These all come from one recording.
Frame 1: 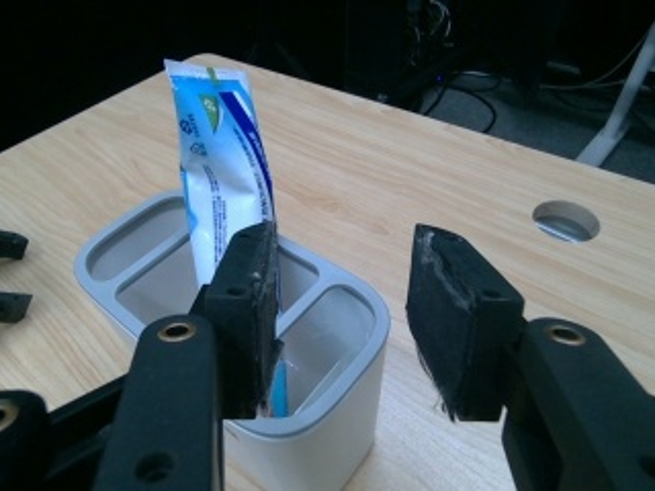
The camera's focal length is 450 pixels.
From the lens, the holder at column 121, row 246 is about 23 cm away.
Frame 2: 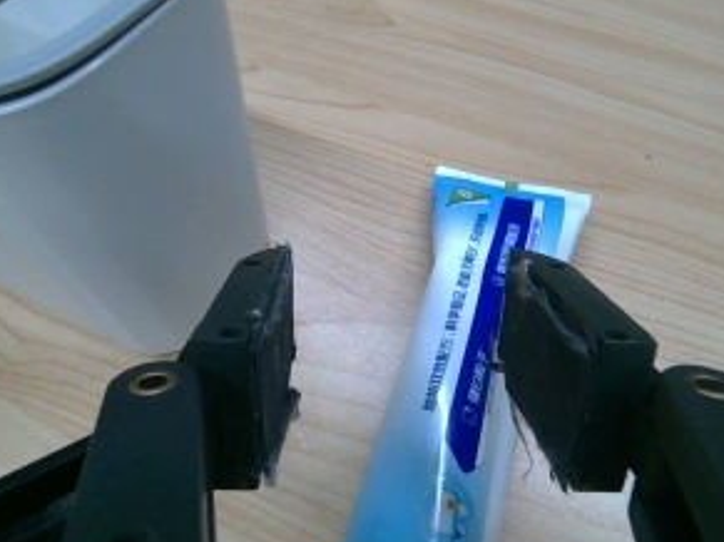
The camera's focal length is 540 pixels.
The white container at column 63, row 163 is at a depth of 10 cm.
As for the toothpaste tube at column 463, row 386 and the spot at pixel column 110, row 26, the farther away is the toothpaste tube at column 463, row 386.
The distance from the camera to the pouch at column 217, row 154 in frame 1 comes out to 18 cm.
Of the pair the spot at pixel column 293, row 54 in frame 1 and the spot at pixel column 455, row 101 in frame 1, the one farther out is the spot at pixel column 455, row 101 in frame 1.
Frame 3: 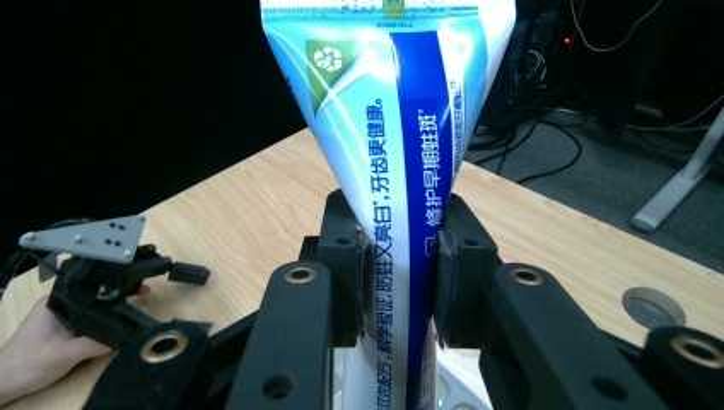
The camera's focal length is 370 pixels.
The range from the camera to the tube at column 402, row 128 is 8 cm.
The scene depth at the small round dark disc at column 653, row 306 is 36 cm.
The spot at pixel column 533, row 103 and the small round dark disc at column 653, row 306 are 150 cm apart.
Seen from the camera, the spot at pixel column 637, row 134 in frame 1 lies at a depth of 155 cm.
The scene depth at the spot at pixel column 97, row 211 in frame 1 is 40 cm.
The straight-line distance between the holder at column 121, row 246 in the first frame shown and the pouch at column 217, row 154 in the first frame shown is 9 cm.
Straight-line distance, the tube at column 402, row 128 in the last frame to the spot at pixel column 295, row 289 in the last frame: 4 cm.
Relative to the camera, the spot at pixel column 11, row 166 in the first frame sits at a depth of 46 cm.
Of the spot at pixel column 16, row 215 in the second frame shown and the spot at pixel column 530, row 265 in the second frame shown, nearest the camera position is the spot at pixel column 530, row 265 in the second frame shown.
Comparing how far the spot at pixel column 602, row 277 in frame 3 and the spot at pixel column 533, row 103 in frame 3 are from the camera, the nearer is the spot at pixel column 602, row 277 in frame 3.
